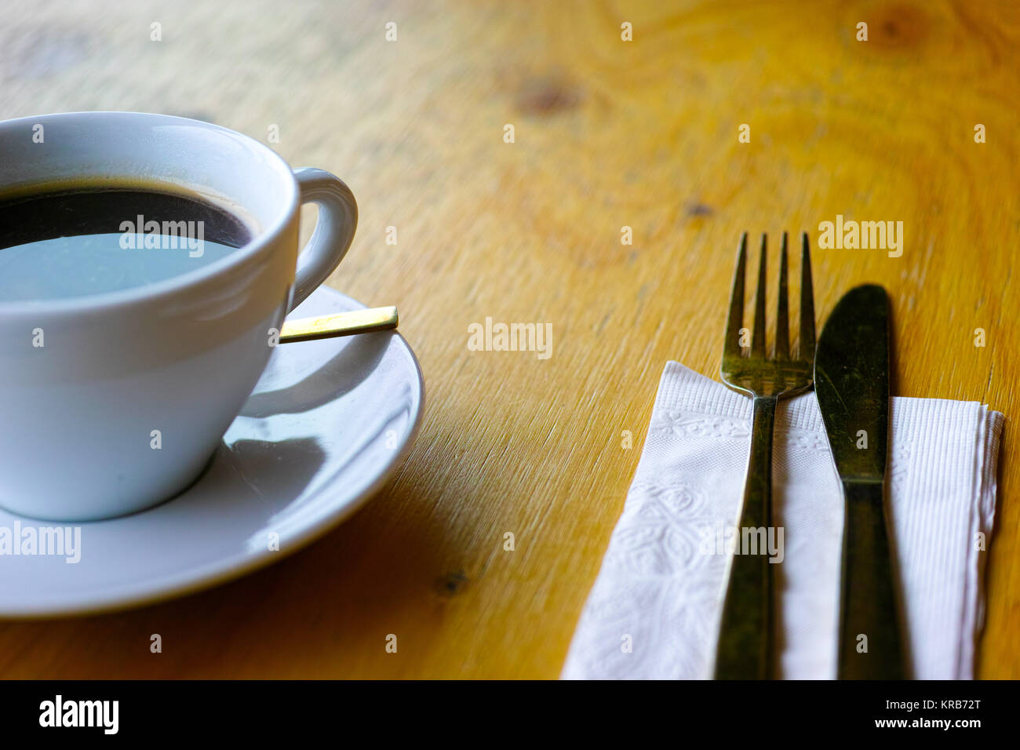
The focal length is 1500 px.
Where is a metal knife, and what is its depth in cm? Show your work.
Position in the image: (861, 479)
Opposite edges: (852, 290), (870, 679)
Size in the image = √((870 − 852)² + (679 − 290)²) = 389 px
True size ≈ 10.9 cm
Depth = focal length × true size / size in the image = 1500 × 10.9 / 389 = 42.0 cm
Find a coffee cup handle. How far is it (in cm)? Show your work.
Position in the image: (325, 231)
Opposite edges: (299, 304), (333, 175)
Size in the image = √((333 − 299)² + (304 − 175)²) = 133 px
True size ≈ 4.0 cm
Depth = focal length × true size / size in the image = 1500 × 4.0 / 133 = 45.1 cm
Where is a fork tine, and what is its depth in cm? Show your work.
Position in the image: (806, 305)
Opposite edges: (805, 231), (808, 362)
Size in the image = √((808 − 805)² + (362 − 231)²) = 131 px
True size ≈ 4.2 cm
Depth = focal length × true size / size in the image = 1500 × 4.2 / 131 = 48.1 cm
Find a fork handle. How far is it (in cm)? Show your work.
Position in the image: (750, 567)
Opposite edges: (741, 678), (764, 396)
Size in the image = √((764 − 741)² + (678 − 396)²) = 283 px
True size ≈ 7.0 cm
Depth = focal length × true size / size in the image = 1500 × 7.0 / 283 = 37.1 cm
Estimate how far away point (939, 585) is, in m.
0.380
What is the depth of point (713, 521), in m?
0.405
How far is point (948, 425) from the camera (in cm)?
43.6
